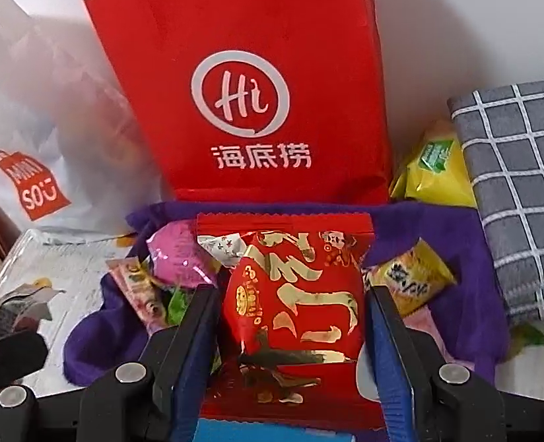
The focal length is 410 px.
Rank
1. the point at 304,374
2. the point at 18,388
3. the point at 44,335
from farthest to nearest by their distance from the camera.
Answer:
the point at 44,335
the point at 304,374
the point at 18,388

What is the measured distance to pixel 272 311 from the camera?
4.06 inches

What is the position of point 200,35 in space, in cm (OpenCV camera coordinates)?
(-5.6, -14.1, 28.6)

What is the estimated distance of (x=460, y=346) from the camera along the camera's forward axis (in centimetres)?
26.7

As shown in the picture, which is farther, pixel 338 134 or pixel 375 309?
pixel 338 134

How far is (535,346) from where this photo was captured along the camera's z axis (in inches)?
10.17

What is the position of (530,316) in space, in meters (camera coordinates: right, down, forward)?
(0.194, 0.076, 0.259)

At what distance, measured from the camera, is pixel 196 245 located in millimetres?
342

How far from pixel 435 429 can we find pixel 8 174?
498mm

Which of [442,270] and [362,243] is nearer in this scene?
[362,243]

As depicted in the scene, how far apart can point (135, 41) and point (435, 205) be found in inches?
11.67

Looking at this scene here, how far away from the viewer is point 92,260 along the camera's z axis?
1.471ft

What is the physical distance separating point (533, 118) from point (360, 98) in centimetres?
18.4

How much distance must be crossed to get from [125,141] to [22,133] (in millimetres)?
115

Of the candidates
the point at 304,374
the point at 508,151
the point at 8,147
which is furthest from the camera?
the point at 8,147

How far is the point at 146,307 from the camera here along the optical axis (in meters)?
0.346

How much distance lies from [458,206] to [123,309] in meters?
0.315

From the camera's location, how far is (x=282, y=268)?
4.33 inches

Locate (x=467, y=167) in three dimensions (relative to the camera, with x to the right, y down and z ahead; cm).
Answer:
(17.7, -4.6, 33.7)

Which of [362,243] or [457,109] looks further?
[457,109]

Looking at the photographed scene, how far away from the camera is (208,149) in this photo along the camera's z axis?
0.374 m

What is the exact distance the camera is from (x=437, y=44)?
36.0 cm

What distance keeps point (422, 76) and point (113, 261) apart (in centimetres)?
36.5
